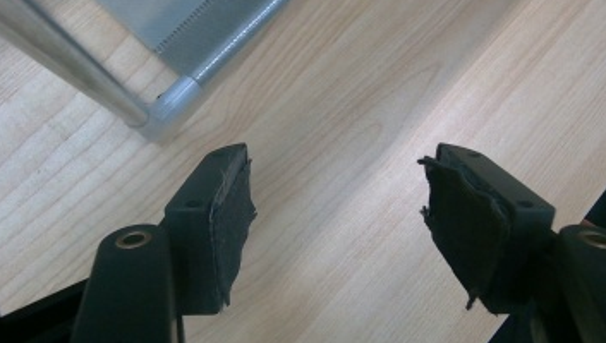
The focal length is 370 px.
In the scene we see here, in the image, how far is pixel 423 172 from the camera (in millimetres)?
201

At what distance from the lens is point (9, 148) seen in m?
0.176

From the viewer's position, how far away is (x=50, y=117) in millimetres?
179

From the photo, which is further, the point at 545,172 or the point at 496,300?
the point at 545,172

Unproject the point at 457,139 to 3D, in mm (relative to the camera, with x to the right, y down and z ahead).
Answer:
(86, -18, 205)

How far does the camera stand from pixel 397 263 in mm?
196

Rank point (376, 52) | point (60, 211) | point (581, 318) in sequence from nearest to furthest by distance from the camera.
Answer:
point (581, 318) < point (60, 211) < point (376, 52)

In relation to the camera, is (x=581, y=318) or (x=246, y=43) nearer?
(x=581, y=318)

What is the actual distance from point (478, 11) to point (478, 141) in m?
0.075

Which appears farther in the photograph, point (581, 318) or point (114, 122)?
point (114, 122)

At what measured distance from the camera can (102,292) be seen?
6.2cm

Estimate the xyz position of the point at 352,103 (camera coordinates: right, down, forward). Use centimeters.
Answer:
(2.7, -3.6, 19.8)

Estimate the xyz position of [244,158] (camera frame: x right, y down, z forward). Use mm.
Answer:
(-18, -4, 115)

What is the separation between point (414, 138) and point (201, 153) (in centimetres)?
11.2

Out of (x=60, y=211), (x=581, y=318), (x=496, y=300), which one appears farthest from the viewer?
(x=60, y=211)

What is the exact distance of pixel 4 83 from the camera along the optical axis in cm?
17.7

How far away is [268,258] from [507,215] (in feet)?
0.429

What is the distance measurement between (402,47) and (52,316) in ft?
0.634

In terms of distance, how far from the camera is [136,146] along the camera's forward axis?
183 mm

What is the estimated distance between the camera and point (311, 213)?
19.1 cm

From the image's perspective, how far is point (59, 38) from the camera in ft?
0.285

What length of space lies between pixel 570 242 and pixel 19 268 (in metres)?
0.211

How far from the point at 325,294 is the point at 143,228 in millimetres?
130
